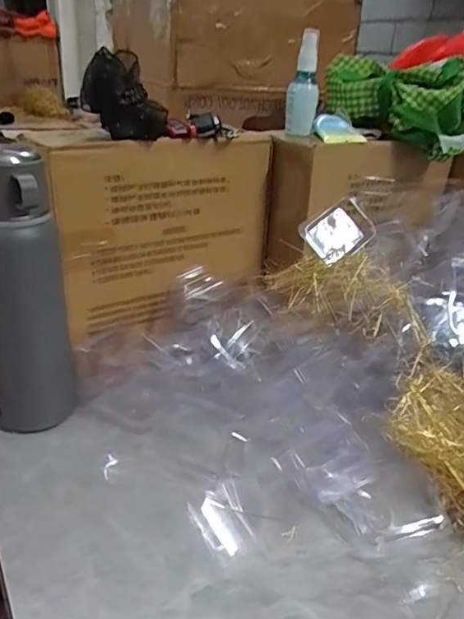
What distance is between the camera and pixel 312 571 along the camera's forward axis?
1.297ft

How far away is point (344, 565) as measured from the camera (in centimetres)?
40.3

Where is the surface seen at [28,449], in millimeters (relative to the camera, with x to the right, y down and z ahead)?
(-202, 138, 511)

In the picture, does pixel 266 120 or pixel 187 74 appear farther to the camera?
pixel 266 120

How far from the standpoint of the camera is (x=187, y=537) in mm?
422

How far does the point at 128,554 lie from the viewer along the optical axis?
1.331ft

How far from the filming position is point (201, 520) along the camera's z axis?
43.6cm

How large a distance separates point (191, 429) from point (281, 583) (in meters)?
0.193

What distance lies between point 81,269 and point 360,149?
371 millimetres

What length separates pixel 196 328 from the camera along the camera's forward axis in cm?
65.9

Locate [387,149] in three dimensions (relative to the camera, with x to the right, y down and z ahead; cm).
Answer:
(20.2, -20.8, 66.9)

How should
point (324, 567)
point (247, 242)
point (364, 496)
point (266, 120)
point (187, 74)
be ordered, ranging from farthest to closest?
point (266, 120) → point (187, 74) → point (247, 242) → point (364, 496) → point (324, 567)

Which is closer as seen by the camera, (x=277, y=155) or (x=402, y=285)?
(x=402, y=285)

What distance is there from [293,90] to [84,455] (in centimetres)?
49.3

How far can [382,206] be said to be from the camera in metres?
0.691

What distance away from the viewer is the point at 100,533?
423mm

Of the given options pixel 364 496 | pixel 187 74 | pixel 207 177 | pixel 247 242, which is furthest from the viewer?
pixel 187 74

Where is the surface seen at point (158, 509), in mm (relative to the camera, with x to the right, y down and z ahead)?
(-64, 174, 449)

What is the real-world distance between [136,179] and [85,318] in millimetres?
167

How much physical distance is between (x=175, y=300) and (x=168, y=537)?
1.016 ft

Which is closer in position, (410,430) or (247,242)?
(410,430)

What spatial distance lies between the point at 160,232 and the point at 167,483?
0.941 ft

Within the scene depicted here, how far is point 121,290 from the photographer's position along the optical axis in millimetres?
612
